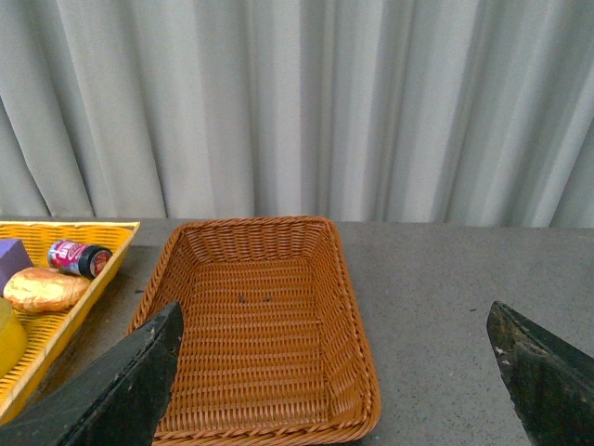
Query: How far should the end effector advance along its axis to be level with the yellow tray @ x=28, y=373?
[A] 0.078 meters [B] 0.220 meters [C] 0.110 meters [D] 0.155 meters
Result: D
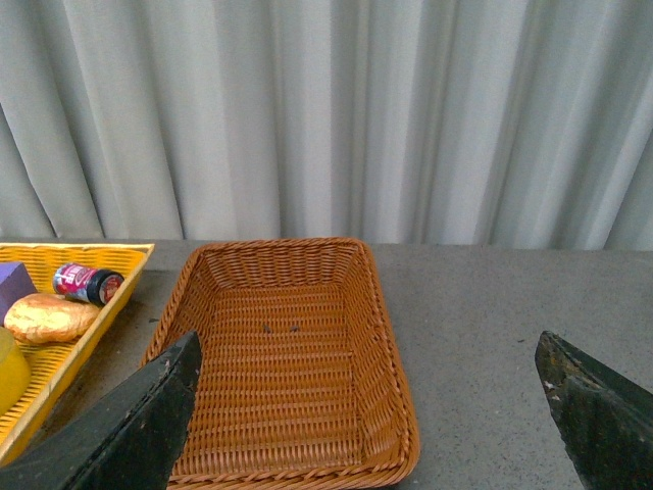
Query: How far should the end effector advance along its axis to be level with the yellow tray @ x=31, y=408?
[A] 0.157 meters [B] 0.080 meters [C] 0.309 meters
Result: A
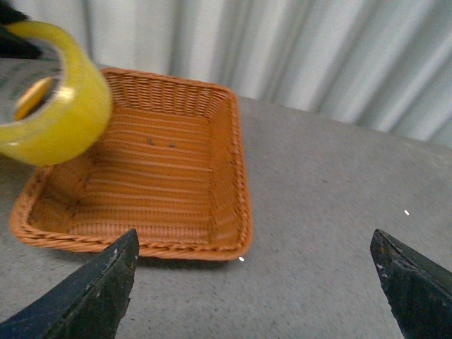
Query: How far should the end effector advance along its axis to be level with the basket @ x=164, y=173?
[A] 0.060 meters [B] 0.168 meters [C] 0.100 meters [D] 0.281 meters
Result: D
